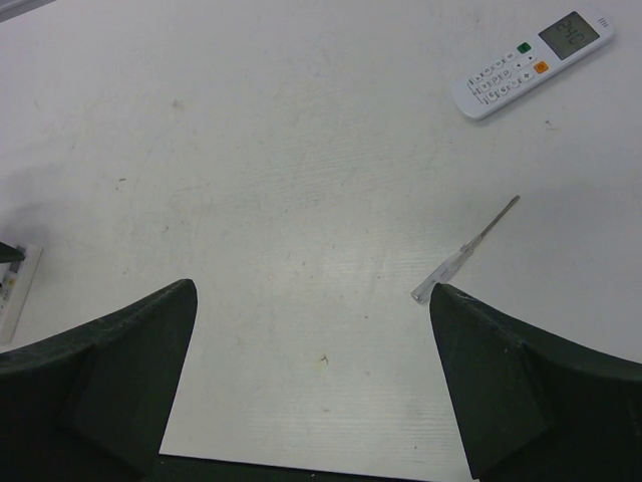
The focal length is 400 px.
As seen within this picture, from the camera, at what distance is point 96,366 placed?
8.2cm

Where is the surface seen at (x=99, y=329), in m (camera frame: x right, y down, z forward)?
(-0.053, 0.022, 0.094)

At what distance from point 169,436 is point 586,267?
46.3 cm

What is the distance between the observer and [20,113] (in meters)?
0.646

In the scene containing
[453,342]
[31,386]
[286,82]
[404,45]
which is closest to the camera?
[31,386]

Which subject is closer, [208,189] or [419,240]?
[419,240]

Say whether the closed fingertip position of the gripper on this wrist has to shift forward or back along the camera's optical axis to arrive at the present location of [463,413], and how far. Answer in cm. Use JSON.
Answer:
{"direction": "back", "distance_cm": 3.4}

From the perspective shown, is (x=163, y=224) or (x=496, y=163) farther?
(x=163, y=224)

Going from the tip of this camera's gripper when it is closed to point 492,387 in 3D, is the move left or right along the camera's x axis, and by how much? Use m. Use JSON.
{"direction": "right", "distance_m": 0.046}

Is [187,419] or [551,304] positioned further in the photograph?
[187,419]

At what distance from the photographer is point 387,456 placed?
1.198 feet

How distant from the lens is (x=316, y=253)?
1.394ft

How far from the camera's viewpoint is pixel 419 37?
425 millimetres

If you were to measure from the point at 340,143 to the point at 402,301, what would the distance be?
0.604 feet

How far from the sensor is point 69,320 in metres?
0.531

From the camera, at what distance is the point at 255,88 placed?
49.0 centimetres

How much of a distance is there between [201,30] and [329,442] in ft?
1.766

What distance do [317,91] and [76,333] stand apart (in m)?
0.418

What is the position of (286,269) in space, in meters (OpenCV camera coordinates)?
(-0.036, 0.033, 0.433)

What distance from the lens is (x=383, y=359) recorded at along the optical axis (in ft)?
1.252

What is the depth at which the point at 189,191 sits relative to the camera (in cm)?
49.8

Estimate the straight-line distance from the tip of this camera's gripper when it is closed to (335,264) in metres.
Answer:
0.266

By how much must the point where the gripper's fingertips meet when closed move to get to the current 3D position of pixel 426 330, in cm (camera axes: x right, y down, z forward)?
(10.5, 6.7, 22.3)

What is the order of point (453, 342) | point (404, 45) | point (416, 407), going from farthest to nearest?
point (404, 45), point (416, 407), point (453, 342)

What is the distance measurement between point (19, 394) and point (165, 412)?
6.5 cm

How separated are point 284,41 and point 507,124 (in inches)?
11.13

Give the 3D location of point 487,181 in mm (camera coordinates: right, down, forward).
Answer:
(161, -56, 377)
